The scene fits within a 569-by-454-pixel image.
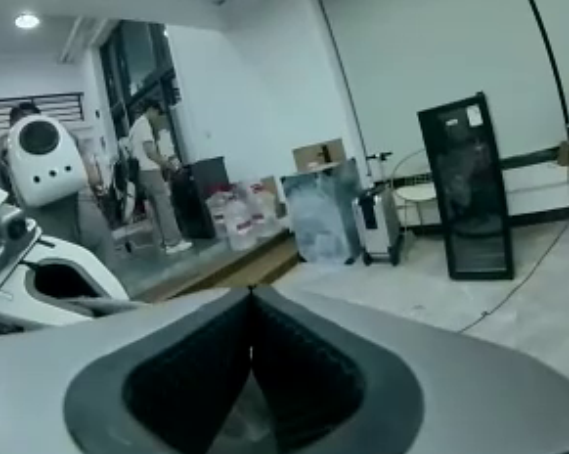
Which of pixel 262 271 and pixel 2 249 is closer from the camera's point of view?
pixel 2 249

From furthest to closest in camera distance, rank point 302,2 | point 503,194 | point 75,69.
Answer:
point 75,69
point 302,2
point 503,194

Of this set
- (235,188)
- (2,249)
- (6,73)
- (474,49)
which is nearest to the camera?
(2,249)

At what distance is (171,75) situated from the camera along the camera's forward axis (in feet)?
14.05

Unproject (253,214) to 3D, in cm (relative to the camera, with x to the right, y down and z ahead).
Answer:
(-32.2, -12.6, 307.4)

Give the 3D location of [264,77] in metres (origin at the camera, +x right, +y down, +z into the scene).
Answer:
(-0.197, -1.638, 2.943)

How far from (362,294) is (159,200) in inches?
81.67

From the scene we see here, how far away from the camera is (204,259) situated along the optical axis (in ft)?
9.03

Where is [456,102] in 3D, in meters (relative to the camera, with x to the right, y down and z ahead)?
(0.978, -0.632, 1.426)

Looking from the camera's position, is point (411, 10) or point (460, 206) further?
point (411, 10)

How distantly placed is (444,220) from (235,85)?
273.2 centimetres

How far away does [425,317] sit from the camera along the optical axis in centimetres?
162.0

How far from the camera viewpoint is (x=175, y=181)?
3.28 metres

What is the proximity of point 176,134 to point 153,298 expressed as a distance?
3.35 meters

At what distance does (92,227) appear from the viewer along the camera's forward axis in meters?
1.35

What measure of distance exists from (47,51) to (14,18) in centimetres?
172.3

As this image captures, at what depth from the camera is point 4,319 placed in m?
0.15

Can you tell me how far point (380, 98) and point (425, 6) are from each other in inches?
37.16

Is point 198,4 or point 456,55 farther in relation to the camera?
point 198,4

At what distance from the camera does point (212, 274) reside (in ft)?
8.14

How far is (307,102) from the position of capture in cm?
278.7

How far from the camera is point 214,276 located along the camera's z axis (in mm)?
2488

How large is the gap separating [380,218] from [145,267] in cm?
211.7
